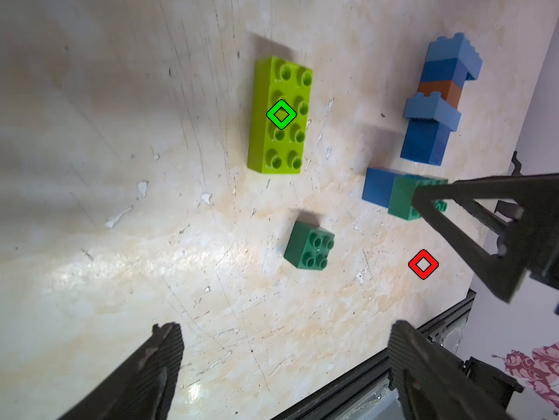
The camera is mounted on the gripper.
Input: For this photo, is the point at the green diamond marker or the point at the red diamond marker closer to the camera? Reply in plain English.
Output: The closer one is the point at the green diamond marker.
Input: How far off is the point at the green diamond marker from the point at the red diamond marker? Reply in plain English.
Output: The distance is about 36.9 cm.
